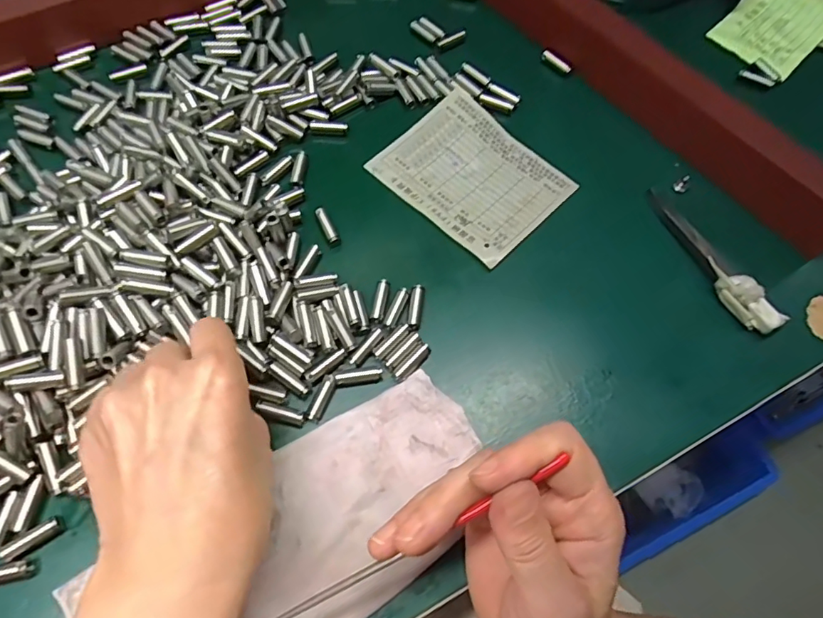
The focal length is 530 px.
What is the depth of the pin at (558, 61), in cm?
38.7
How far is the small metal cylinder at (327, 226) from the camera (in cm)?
31.8
